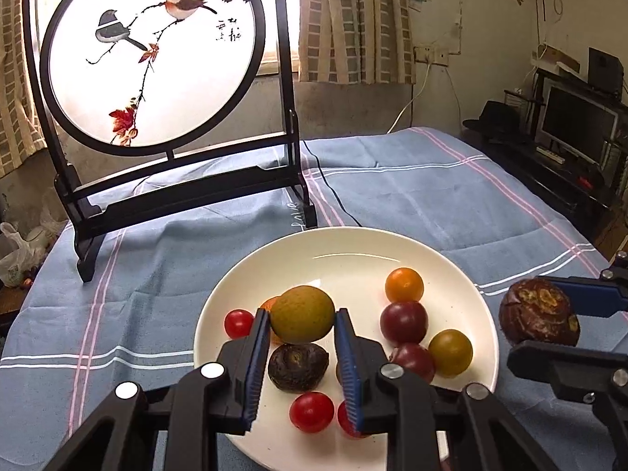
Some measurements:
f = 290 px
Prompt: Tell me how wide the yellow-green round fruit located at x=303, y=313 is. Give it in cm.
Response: Just about 2.6cm.

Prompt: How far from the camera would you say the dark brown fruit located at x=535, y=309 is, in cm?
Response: Roughly 7.9cm.

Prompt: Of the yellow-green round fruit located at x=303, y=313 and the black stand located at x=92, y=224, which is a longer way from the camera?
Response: Farther: the black stand

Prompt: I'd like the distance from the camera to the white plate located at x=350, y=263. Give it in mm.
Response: Approximately 299mm.

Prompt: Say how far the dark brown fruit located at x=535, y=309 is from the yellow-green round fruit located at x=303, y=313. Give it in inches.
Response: About 3.7in.

